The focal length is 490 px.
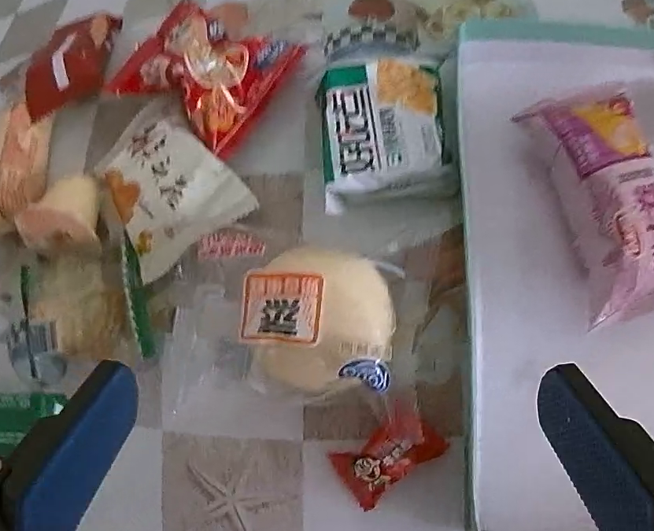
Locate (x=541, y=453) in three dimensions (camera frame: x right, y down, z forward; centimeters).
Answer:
(8.9, 8.0, 17.8)

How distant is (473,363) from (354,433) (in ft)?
0.200

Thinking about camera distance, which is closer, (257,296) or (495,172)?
(257,296)

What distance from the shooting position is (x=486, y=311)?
0.645 feet

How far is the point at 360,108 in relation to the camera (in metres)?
0.204

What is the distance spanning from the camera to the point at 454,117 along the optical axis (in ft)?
0.670

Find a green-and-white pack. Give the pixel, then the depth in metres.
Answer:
(383,126), 0.201 metres

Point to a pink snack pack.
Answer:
(627, 212)

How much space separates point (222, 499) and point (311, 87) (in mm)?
207

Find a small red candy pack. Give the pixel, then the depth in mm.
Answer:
[387, 456], 176 mm

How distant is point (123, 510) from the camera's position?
19.9cm

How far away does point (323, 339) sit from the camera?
164 millimetres

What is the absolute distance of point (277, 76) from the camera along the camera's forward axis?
234 mm

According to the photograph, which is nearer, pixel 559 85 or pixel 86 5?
pixel 559 85

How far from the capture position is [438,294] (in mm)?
204

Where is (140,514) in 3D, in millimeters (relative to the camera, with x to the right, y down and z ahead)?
(-88, 120, 197)

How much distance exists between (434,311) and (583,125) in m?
0.102

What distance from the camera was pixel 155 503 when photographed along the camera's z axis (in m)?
0.198

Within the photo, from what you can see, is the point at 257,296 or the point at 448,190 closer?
the point at 257,296

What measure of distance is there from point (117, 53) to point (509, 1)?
0.816 feet
